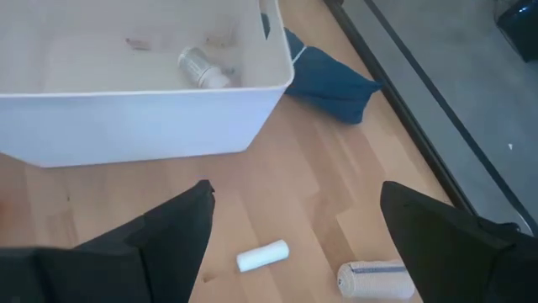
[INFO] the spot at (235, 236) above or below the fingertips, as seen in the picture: below
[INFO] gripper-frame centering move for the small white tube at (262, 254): 0.02 metres left, 0.23 metres down
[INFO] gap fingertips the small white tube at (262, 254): 0.32 metres
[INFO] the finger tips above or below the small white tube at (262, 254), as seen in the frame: above
